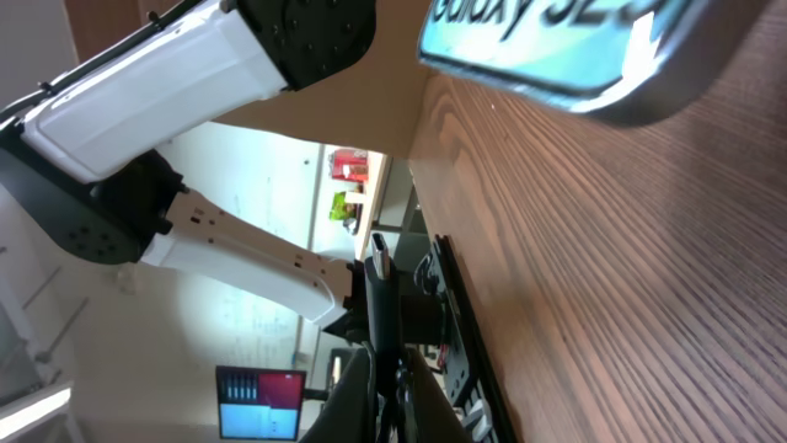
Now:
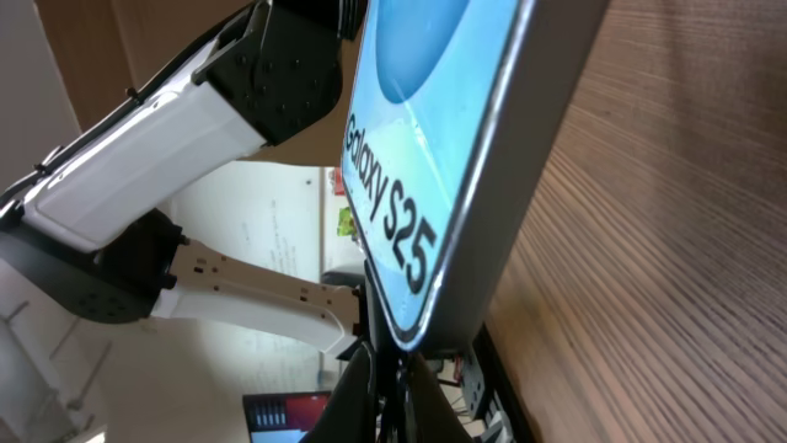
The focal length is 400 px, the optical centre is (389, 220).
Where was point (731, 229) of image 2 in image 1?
[751, 230]
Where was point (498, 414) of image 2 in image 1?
[479, 402]
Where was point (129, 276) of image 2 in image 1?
[124, 217]
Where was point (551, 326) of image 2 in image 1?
[545, 319]
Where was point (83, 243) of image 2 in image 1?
[81, 171]
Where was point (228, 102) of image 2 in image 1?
[254, 40]
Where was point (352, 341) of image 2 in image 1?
[341, 314]
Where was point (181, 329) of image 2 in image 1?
[160, 293]
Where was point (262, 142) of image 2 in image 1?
[283, 85]
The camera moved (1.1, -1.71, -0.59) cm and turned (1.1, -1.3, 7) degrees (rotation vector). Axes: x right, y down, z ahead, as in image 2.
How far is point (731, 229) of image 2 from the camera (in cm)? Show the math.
Match in image 1: (751, 230)
Lens distortion: small
With the camera's turn undone = (751, 230) rotated by (-1.1, 1.3, -7) degrees = (767, 192)
Parallax in y = 192 - 229 = -37 px
Pixels from centre = 192 - 220 = -28 px
Depth = (focal length * move down - pixels from centre * move ahead) / parallax = (400 * (-1.71) - (-28) * (-0.59)) / (-37) = (-684 - 16.52) / (-37) = -700.52 / (-37) = 18.9 cm
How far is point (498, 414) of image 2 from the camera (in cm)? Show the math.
Match in image 1: (479, 402)
Lens distortion: small
With the camera's turn undone = (479, 402) rotated by (-1.1, 1.3, -7) degrees = (512, 399)
Parallax in y = 399 - 414 = -15 px
Pixels from centre = 399 - 220 = 179 px
Depth = (focal length * move down - pixels from centre * move ahead) / parallax = (400 * (-1.71) - 179 * (-0.59)) / (-15) = (-684 - (-105.61)) / (-15) = -578.39 / (-15) = 38.6 cm
